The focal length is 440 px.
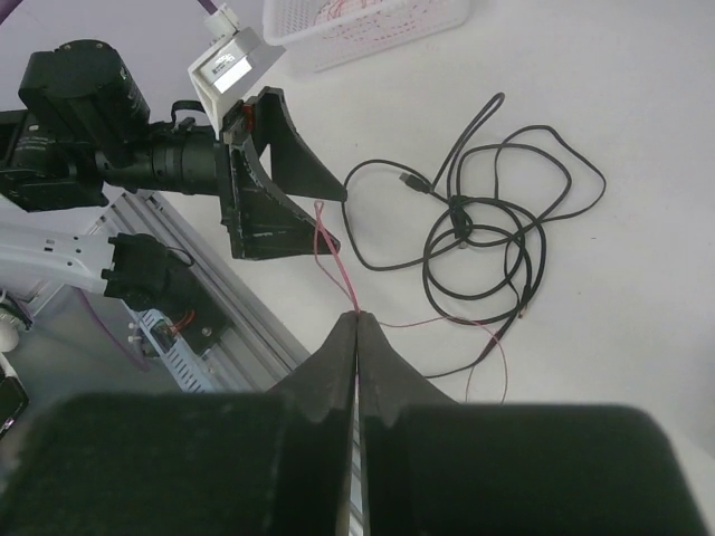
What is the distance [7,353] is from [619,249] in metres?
0.983

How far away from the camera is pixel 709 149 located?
1.630 ft

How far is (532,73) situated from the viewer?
0.618m

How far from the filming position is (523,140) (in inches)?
22.85

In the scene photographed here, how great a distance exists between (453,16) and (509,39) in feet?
0.319

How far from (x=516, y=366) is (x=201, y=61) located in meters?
0.416

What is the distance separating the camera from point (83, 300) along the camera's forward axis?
2.485ft

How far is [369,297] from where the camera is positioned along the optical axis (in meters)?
0.564

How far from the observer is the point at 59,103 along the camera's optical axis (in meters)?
0.277

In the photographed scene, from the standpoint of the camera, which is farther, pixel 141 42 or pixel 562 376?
pixel 141 42

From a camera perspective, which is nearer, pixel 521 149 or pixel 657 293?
pixel 657 293

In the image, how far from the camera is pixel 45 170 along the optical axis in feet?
1.043

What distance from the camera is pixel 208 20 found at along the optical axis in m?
0.285

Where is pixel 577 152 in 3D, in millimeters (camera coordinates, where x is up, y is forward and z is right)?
(147, 549, 280)

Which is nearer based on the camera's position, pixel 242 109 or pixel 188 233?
pixel 242 109

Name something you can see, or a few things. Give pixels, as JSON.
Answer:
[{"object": "red wire", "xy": [333, 262]}]

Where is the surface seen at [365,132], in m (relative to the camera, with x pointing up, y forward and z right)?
(0.212, 0.678, 0.012)

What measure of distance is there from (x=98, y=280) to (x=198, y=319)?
152 millimetres
